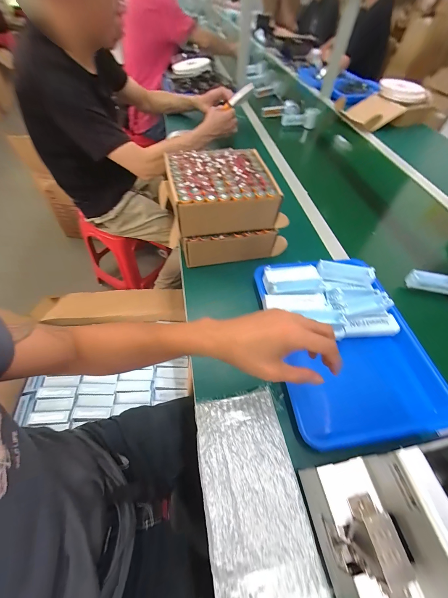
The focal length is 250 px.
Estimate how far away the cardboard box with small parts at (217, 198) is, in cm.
51.0
